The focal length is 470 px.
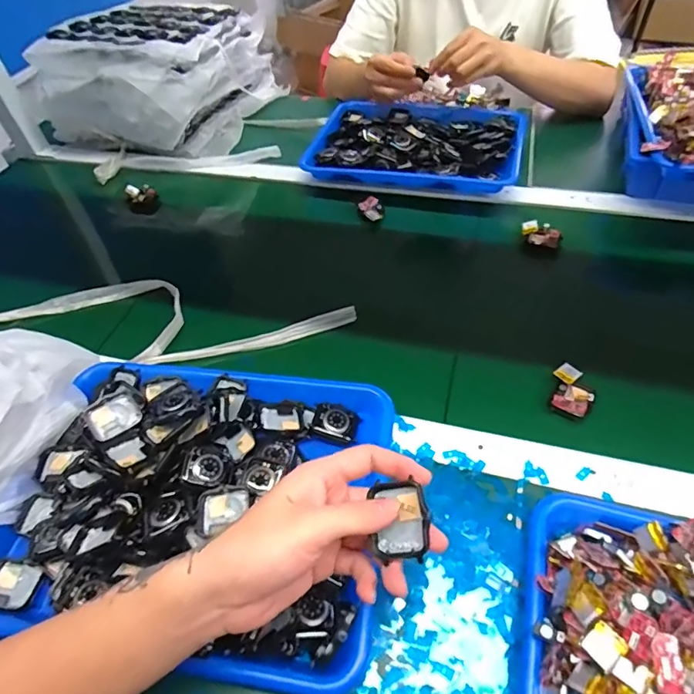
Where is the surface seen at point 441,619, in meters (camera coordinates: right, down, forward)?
(0.072, 0.206, 0.355)

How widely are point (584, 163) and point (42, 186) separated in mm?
1019

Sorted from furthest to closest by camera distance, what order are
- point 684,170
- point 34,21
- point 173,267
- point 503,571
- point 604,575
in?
point 173,267 → point 34,21 → point 684,170 → point 503,571 → point 604,575

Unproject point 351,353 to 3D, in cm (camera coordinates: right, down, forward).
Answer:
(0.5, 0.8, 55.7)

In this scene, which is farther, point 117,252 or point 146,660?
point 117,252

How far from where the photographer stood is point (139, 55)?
0.724 metres

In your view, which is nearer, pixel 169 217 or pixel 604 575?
pixel 604 575

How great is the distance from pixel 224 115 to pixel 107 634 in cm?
86.3

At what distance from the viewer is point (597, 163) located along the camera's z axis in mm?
814

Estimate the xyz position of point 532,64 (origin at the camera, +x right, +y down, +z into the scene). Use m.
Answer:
(0.294, -0.448, 0.743)

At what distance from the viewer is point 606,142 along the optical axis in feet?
2.636

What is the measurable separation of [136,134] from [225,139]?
0.493 ft

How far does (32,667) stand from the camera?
10.51 inches

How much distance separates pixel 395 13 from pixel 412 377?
75.1 centimetres

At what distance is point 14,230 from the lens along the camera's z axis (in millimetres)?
925

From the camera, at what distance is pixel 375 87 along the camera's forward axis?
2.502 ft

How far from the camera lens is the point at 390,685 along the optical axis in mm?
332

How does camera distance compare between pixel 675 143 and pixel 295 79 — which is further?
pixel 295 79

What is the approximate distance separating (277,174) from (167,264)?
0.544 m

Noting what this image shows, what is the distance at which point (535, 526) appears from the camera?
0.369 m

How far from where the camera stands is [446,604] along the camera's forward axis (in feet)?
1.186

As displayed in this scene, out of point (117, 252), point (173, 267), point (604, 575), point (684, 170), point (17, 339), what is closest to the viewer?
point (604, 575)

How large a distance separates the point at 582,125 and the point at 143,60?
735 millimetres
